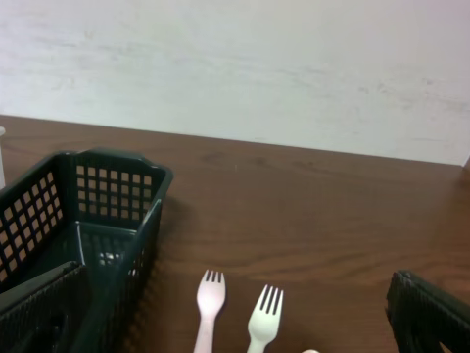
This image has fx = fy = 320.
> need to line up on the white fork near <263, 324>, how much each way
A: right: 2.4 centimetres; up: 16.4 centimetres
B: left: 2.4 centimetres; down: 16.4 centimetres
C: left: 2.4 centimetres; up: 16.4 centimetres
D: right: 2.4 centimetres; down: 16.4 centimetres
D
> For this image, determine the depth of the black basket near <76, 214>.
A: 34.9 centimetres
B: 68.3 centimetres
C: 133.7 centimetres
A
> Compute the distance along the gripper's forward axis from the finger tips to the white fork near <263, 324>.
A: 12.8 centimetres
B: 22.5 centimetres
C: 39.7 centimetres
D: 70.1 centimetres
A
> What side-to-side motion aligns the claw with the black basket near <76, 214>?
A: left: 17.7 centimetres
B: right: 17.7 centimetres
A
